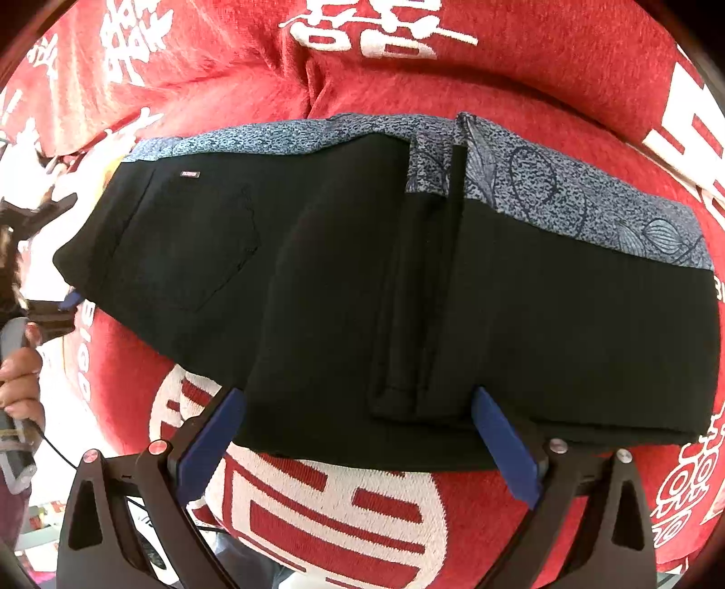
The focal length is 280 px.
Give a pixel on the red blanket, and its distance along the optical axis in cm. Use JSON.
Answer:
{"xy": [326, 512], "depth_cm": 12.3}

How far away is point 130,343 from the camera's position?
0.566 ft

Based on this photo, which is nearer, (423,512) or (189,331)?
(423,512)

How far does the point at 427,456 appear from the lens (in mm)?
108

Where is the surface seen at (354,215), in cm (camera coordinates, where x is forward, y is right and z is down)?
(13.2, -0.2, -4.5)

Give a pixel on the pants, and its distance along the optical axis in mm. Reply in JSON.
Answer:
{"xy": [408, 290], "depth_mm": 117}

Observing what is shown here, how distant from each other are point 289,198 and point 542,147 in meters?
0.148

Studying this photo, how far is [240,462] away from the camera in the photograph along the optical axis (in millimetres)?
138

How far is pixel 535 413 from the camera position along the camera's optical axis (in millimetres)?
97

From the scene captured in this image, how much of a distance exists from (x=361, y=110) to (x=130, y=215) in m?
0.226

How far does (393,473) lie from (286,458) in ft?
0.186

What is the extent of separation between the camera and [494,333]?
0.105m

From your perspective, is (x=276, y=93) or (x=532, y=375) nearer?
(x=532, y=375)

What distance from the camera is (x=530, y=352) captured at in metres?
0.100

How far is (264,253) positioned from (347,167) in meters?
0.067

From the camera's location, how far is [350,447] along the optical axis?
11.5 centimetres

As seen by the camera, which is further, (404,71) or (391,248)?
(404,71)

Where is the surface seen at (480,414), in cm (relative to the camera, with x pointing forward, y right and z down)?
(9.5, 4.7, 4.2)

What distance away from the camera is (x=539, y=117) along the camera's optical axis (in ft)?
0.470
